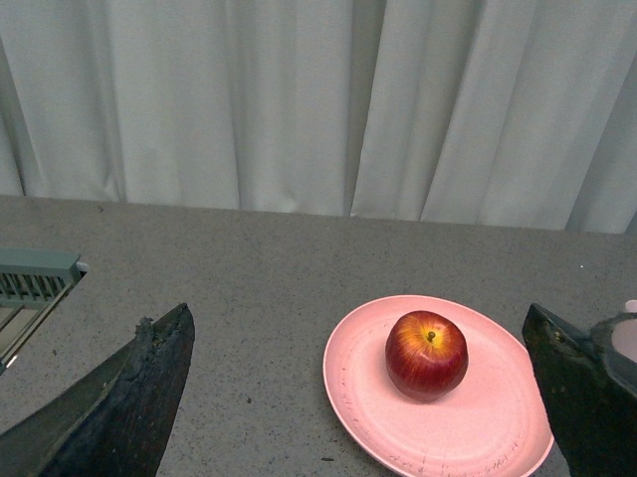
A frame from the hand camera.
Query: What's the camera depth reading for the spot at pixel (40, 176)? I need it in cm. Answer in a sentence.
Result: From the lens, the spot at pixel (40, 176) is about 71.1cm away.
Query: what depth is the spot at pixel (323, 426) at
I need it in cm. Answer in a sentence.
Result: Seen from the camera, the spot at pixel (323, 426) lies at a depth of 37.4cm.
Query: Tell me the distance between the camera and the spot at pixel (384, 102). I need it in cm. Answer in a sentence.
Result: Along the camera's viewing axis, the spot at pixel (384, 102) is 59.3cm out.
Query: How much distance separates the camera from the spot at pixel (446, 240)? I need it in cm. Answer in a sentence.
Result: Along the camera's viewing axis, the spot at pixel (446, 240) is 66.8cm out.
